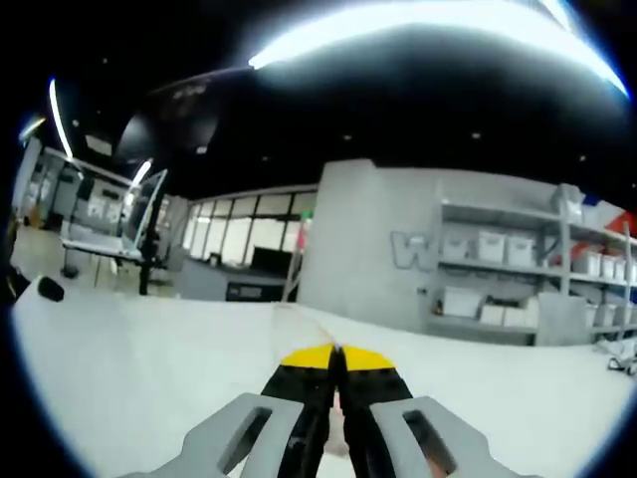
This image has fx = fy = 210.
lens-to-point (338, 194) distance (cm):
293
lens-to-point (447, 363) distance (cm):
47
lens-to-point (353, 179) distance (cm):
290
